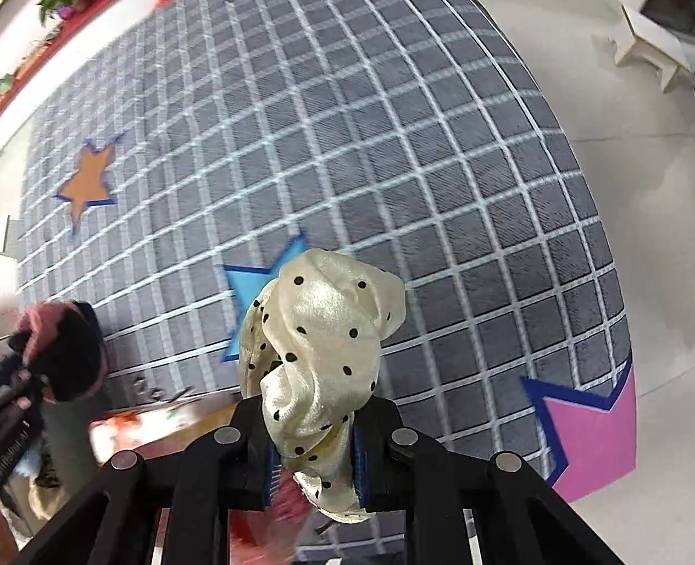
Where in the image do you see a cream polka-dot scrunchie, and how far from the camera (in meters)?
(325, 342), 0.083 meters

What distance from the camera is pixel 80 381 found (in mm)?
150

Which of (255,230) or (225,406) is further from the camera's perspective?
(255,230)

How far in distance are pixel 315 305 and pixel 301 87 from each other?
28.7 cm

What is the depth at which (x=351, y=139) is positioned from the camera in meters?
0.278

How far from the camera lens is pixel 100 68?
0.366 meters

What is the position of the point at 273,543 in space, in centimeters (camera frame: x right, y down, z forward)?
(-3.2, 12.4, 12.3)

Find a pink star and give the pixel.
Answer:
(594,436)

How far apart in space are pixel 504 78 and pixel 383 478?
0.325 m

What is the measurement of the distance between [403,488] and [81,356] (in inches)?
7.47

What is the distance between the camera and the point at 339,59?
28.6 cm

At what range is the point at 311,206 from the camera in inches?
11.04

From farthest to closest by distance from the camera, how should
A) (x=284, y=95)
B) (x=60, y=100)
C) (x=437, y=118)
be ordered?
1. (x=60, y=100)
2. (x=284, y=95)
3. (x=437, y=118)

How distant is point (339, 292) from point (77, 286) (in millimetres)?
419

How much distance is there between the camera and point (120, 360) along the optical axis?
1.012 ft

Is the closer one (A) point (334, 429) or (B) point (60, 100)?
(A) point (334, 429)

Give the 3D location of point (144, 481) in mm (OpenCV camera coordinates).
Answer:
(-45, 46, 57)

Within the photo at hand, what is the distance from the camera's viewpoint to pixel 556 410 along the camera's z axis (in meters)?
0.226

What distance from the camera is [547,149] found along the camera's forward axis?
0.783ft
